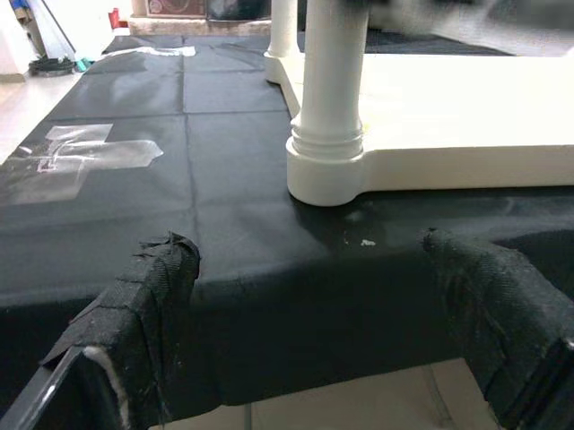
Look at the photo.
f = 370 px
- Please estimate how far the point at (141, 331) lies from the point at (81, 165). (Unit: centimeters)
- About 26.8 centimeters apart.
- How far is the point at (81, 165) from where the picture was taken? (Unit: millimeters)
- 289 millimeters from the camera.
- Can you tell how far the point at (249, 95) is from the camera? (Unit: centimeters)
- Looks like 45.4 centimeters.
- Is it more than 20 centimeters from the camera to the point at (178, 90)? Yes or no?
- Yes
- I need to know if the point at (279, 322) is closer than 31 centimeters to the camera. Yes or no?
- Yes
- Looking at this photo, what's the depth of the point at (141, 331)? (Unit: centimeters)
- The point at (141, 331) sits about 6.9 centimeters away.
